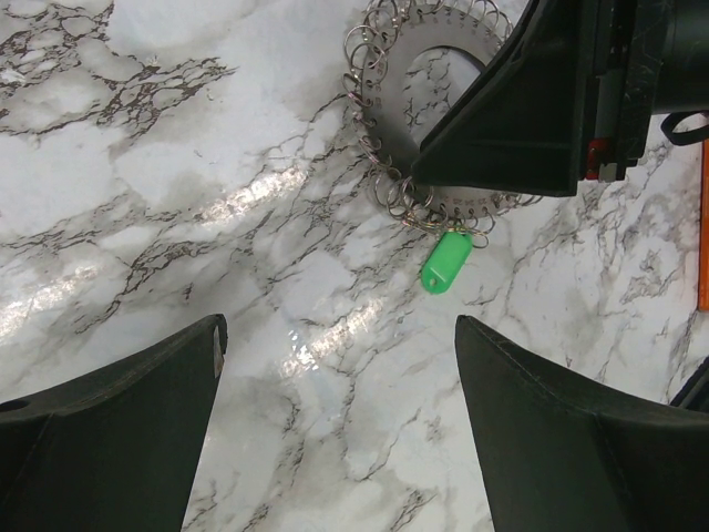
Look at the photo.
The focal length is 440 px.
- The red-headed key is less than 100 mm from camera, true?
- Not in this picture
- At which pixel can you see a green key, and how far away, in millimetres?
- x=447, y=263, 268 mm
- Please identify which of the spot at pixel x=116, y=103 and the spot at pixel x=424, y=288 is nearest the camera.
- The spot at pixel x=116, y=103
